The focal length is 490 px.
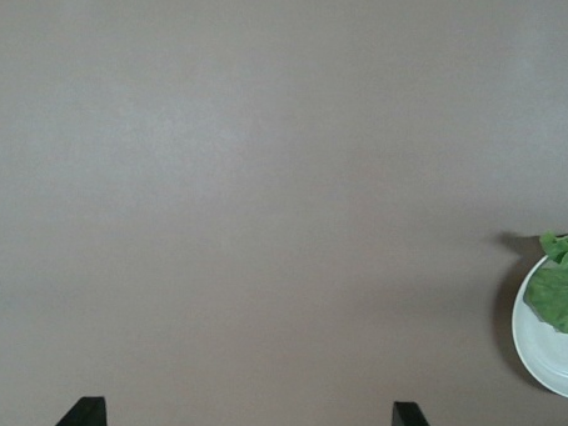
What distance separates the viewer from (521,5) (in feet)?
1.773

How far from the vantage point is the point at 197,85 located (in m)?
0.574

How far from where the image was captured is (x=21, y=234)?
0.605 metres

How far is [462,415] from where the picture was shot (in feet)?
1.903

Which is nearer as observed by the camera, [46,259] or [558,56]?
[558,56]

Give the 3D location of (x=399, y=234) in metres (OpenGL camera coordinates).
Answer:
(0.136, -0.026, -0.569)

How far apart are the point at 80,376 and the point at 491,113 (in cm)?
59.7

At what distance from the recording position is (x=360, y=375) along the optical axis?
586 millimetres

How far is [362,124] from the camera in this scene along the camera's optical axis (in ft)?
1.846

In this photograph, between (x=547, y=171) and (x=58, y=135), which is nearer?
(x=547, y=171)

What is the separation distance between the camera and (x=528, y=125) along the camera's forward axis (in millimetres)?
549

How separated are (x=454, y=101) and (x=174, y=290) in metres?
0.397

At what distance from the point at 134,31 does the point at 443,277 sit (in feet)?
1.518

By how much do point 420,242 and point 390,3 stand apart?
272mm

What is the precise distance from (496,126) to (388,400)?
34.8 cm

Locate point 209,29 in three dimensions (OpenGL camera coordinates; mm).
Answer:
(-85, 210, -568)

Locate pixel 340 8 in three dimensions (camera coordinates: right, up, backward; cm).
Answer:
(6.4, 22.9, -55.5)

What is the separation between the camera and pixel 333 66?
56.0cm

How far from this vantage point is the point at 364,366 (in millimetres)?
585

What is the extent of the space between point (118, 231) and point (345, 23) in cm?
36.3

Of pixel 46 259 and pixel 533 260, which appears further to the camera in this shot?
pixel 46 259
